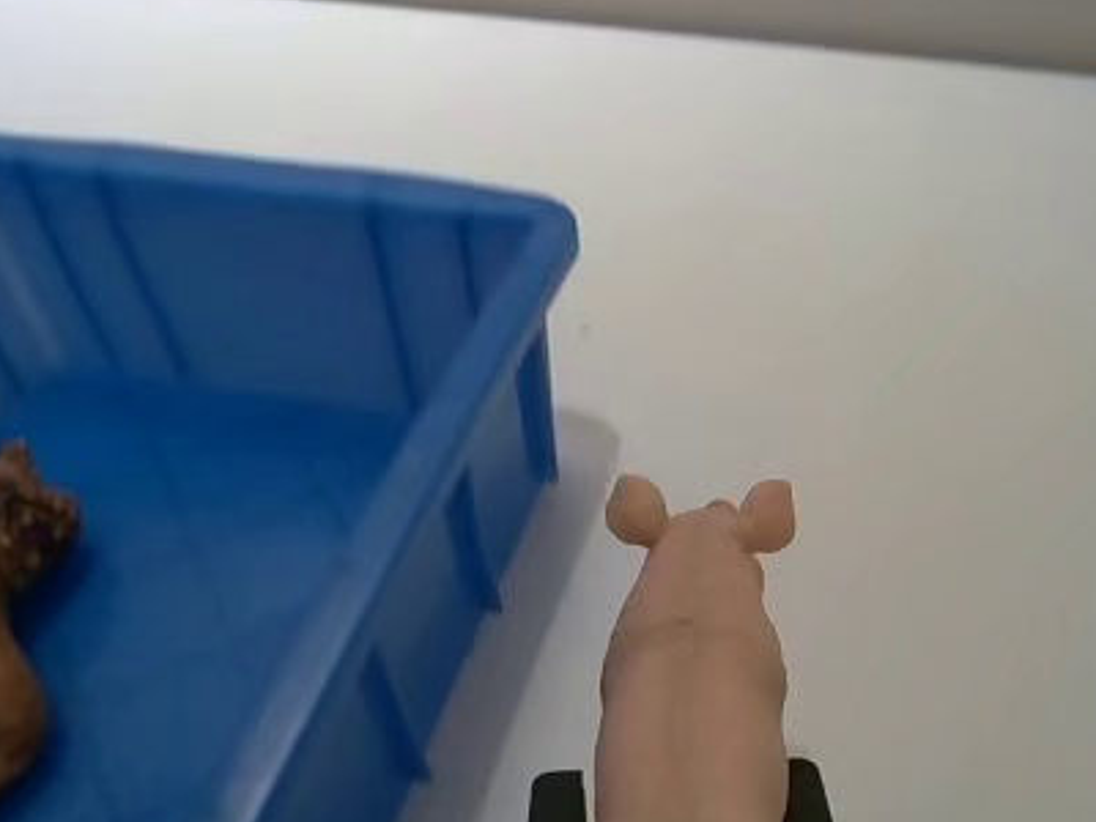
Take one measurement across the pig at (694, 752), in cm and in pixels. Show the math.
Actual size ~ 2.7 cm
Edges: (595, 752), (787, 752)
Size in pixels = 787 - 595 = 192 px
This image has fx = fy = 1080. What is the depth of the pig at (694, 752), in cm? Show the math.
Depth = focal length * actual size / size in pixels = 1080 * 2.7 / 192 = 15.2 cm
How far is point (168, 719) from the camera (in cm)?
23.9
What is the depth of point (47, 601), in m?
0.261
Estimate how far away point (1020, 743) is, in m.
0.238
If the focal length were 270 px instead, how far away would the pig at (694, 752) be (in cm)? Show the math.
Depth = focal length * actual size / size in pixels = 270 * 2.7 / 192 = 3.8 cm
